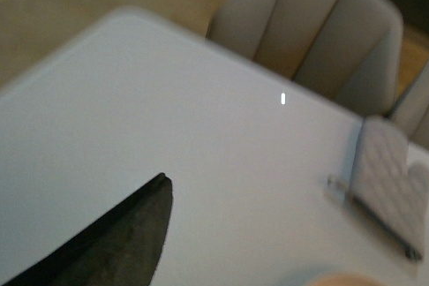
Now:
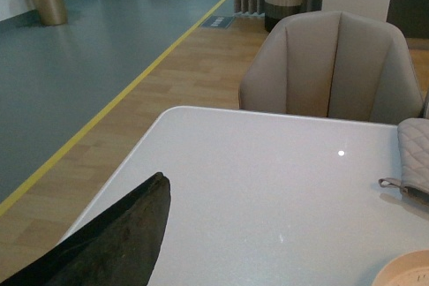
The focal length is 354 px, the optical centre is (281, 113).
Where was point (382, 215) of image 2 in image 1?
[320, 217]
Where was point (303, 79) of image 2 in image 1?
[283, 33]
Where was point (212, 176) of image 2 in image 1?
[153, 116]
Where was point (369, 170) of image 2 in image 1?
[320, 162]
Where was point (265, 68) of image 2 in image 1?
[248, 6]
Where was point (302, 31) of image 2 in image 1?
out of view
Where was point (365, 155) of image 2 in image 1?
[321, 143]
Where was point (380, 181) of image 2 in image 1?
[328, 178]
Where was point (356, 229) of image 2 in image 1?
[290, 225]
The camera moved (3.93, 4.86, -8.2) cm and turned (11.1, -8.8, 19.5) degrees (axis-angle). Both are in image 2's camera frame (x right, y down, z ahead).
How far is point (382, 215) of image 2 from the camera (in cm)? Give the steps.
In image 1: (320, 217)
Lens distortion: small
Without the rotation = (320, 217) rotated by (-11.1, 8.8, -19.5) degrees = (430, 270)
Shift in y = 270 - 215 = 55 px
Pixels from centre = 270 - 113 = 157 px
Depth = (focal length * move down - pixels from centre * move ahead) / shift = (354 * 4.86 - 157 * (-8.2)) / 55 = (1720.44 - (-1287.4)) / 55 = 3007.84 / 55 = 54.7 cm
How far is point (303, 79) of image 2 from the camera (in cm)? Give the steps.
In image 1: (283, 33)
Lens distortion: small
Without the rotation = (283, 33) rotated by (-11.1, 8.8, -19.5) degrees = (321, 96)
Shift in x = 321 - 303 = 18 px
Pixels from centre = 321 - 281 = 40 px
Depth = (focal length * move right - pixels from centre * move ahead) / shift = (354 * 3.93 - 40 * (-8.2)) / 18 = (1391.22 - (-328)) / 18 = 1719.22 / 18 = 95.5 cm
